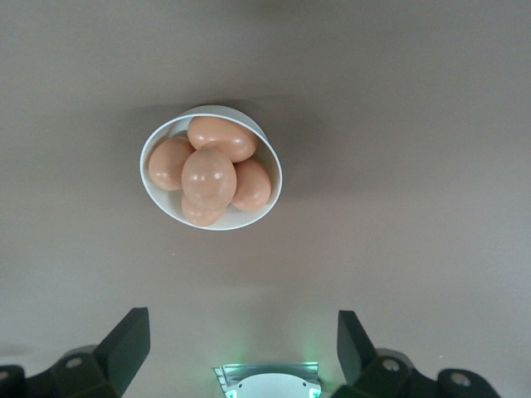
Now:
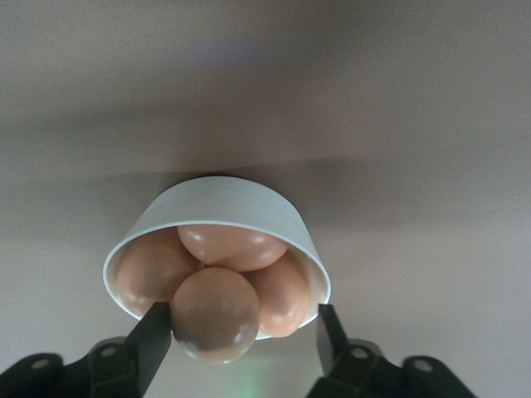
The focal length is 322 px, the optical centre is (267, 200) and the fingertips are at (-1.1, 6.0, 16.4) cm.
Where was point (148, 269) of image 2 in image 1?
[168, 156]
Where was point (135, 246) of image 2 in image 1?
[160, 145]
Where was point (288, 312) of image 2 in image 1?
[254, 194]
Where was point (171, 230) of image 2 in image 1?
[183, 137]
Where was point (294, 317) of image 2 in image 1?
[259, 199]
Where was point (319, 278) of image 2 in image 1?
[277, 177]
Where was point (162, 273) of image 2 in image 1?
[177, 159]
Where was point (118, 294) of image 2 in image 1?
[148, 178]
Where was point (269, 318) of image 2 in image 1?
[242, 197]
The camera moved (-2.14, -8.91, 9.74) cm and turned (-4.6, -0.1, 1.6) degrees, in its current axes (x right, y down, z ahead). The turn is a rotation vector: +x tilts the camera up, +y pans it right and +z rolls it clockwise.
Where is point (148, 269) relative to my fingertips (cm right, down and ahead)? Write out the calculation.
In image 1: (168, 156)
Lens distortion: small
Corrected for the turn = (168, 156) rotated by (4.6, 0.1, -1.6) degrees = (166, 132)
Parallax in y = 132 − 269 = -137 px
Pixels from centre = 132 − 200 = -68 px
Depth = (focal length × move down − pixels from centre × move ahead) ÷ parallax = (322 × (-8.91) − (-68) × 9.74) ÷ (-137) = (-2869.02 − (-662.32)) ÷ (-137) = -2206.7 ÷ (-137) = 16.1 cm
Right of the camera = (x − centre x) × depth ÷ focal length = (148 − 267) × 16.1 ÷ 322 = -6.0 cm
Down from the camera = (y − centre y) × depth ÷ focal length = (269 − 200) × 16.1 ÷ 322 = 3.5 cm
From the fingertips = (right, down, depth) − fingertips = (-6.0, 3.5, 16.1) − (-1.1, 6.0, 16.4) = (-4.9, -2.5, -0.3) cm
Between the fingers? no
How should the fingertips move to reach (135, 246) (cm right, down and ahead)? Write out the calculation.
In image 1: (160, 145)
Lens distortion: small
Corrected for the turn = (160, 145) rotated by (4.6, 0.1, -1.6) degrees = (157, 121)
Parallax in y = 121 − 246 = -125 px
Pixels from centre = 121 − 200 = -79 px
Depth = (focal length × move down − pixels from centre × move ahead) ÷ parallax = (322 × (-8.91) − (-79) × 9.74) ÷ (-125) = (-2869.02 − (-769.46)) ÷ (-125) = -2099.56 ÷ (-125) = 16.8 cm
Right of the camera = (x − centre x) × depth ÷ focal length = (135 − 267) × 16.8 ÷ 322 = -6.9 cm
Down from the camera = (y − centre y) × depth ÷ focal length = (246 − 200) × 16.8 ÷ 322 = 2.4 cm
From the fingertips = (right, down, depth) − fingertips = (-6.9, 2.4, 16.8) − (-1.1, 6.0, 16.4) = (-5.8, -3.6, 0.4) cm
Between the fingers? no
